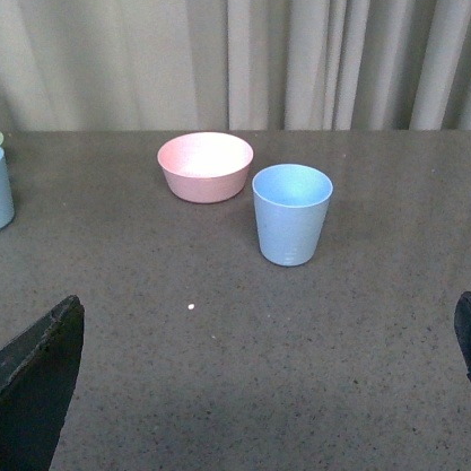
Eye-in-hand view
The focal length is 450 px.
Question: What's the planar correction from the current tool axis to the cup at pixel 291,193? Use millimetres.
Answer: right 56 millimeters, down 160 millimeters

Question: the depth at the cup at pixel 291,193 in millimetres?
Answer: 479 millimeters

